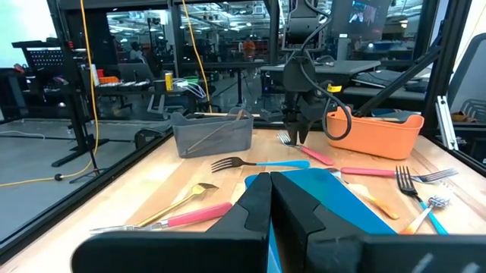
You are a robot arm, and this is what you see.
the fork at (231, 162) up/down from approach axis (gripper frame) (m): 0.171 down
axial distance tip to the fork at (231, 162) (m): 0.380
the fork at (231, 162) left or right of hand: left
